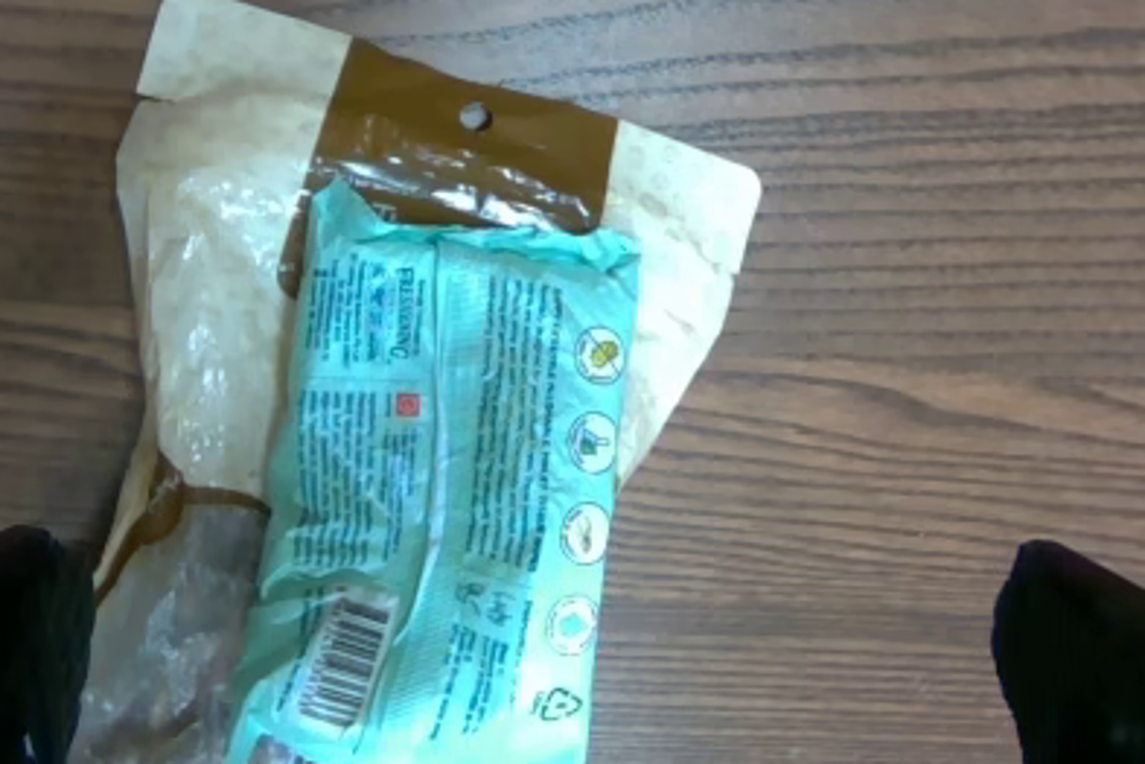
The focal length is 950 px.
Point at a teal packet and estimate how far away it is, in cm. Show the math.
Pixel: (420, 645)
Endpoints: (270, 474), (611, 513)
Size in pixels = √((611 − 270)² + (513 − 474)²) = 343 px
True size ≈ 7.3 cm
Distance = focal length × true size / size in pixels = 950 × 7.3 / 343 = 20.2 cm
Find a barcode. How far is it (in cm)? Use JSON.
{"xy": [348, 645], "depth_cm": 19.7}
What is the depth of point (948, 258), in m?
0.26
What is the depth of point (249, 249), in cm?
20.9
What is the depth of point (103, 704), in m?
0.20
